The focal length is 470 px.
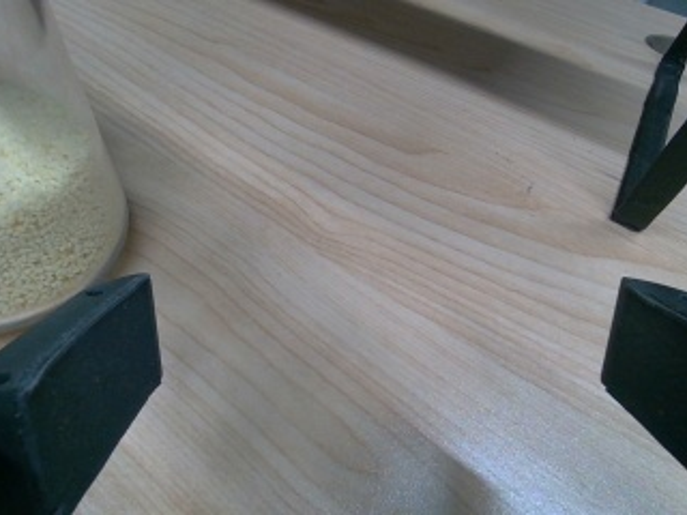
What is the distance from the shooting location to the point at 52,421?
6.2 centimetres

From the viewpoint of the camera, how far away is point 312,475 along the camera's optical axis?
182 millimetres

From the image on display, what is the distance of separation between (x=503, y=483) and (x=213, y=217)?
19.4 cm

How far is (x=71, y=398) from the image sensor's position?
0.218 ft

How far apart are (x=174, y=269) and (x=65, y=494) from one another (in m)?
0.180

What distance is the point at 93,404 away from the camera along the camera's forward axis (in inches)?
2.83

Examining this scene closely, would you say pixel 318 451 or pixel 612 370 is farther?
pixel 318 451

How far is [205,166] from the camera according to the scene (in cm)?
28.8

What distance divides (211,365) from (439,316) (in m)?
0.114

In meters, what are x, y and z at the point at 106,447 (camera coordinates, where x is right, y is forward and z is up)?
(-0.039, 0.076, -0.031)

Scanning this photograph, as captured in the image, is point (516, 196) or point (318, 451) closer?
point (318, 451)

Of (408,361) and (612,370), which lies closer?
(612,370)

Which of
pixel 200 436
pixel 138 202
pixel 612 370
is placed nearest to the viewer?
pixel 612 370

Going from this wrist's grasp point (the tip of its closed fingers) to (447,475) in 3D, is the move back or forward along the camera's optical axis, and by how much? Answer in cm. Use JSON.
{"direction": "forward", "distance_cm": 7.6}

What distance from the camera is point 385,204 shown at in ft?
0.944

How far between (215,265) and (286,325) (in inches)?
2.03

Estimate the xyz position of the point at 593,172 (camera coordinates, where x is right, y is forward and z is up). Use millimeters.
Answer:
(182, 339, 62)

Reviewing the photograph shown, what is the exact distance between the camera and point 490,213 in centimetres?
29.4

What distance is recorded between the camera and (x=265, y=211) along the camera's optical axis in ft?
0.887

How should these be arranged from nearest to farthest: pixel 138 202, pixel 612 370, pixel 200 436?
pixel 612 370, pixel 200 436, pixel 138 202

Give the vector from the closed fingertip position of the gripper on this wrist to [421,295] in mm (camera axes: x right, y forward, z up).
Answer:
(33, 134, -11)

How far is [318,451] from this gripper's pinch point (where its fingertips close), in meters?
0.105

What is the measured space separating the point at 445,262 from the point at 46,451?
8.84 inches

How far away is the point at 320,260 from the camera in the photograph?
0.252 m

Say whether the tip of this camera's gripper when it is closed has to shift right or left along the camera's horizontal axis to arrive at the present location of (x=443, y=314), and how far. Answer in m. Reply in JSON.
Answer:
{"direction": "right", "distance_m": 0.043}

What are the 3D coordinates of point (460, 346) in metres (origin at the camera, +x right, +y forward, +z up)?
(0.057, 0.228, -0.044)

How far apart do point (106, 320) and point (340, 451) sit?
138mm
